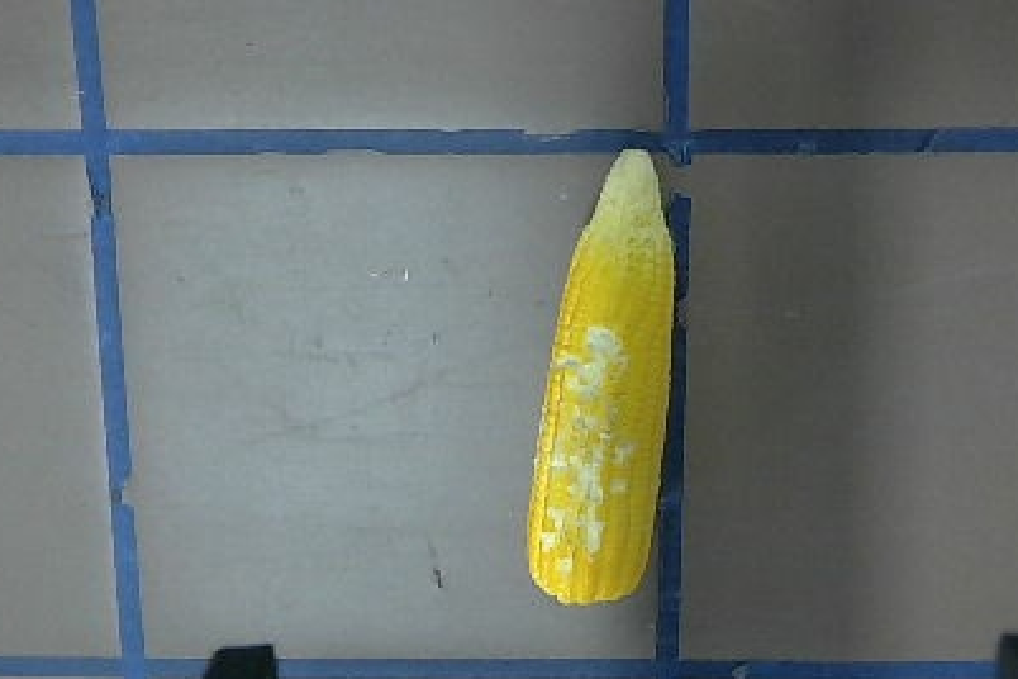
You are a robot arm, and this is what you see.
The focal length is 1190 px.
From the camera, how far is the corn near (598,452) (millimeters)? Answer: 445 mm.
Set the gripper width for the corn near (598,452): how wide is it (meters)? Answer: 0.045 m.
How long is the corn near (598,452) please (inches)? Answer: 7.0 in.
